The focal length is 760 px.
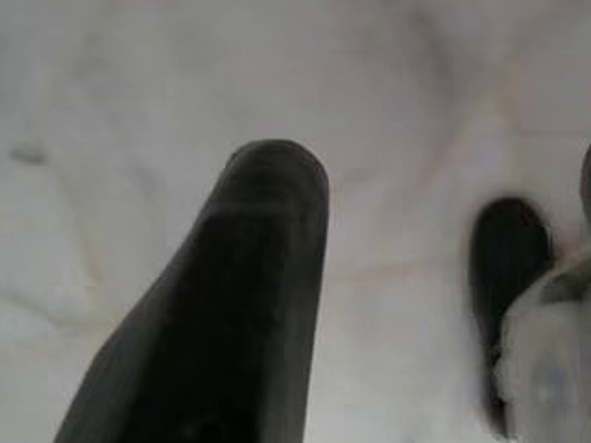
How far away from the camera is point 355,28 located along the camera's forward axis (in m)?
0.63

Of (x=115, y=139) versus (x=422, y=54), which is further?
(x=115, y=139)

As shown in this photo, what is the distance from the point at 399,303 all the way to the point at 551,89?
223 millimetres

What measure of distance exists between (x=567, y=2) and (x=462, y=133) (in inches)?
5.64

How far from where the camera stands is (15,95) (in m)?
0.69

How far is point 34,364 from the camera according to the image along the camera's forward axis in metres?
0.71

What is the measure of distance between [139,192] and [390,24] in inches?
10.30

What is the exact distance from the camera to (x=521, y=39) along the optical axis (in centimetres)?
60.4

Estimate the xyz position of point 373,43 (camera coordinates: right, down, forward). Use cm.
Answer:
(6.7, -15.2, 62.8)

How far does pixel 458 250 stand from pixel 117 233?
0.30 m

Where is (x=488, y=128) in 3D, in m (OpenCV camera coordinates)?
(0.163, -0.078, 0.616)

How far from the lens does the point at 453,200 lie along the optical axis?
0.63m

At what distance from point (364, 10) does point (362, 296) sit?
0.804 feet

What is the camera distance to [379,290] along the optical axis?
646 mm

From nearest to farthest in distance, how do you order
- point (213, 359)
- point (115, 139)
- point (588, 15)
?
point (213, 359) → point (588, 15) → point (115, 139)

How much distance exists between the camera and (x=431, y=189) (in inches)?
24.81

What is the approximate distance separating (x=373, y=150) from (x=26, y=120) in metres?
0.31

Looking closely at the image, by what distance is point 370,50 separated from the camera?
2.063 ft

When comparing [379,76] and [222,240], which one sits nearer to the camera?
[222,240]

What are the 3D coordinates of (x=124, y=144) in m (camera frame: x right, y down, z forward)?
(-0.146, -0.068, 0.676)

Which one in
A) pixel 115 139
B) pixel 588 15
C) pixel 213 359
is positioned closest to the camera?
pixel 213 359

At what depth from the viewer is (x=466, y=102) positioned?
0.62 m
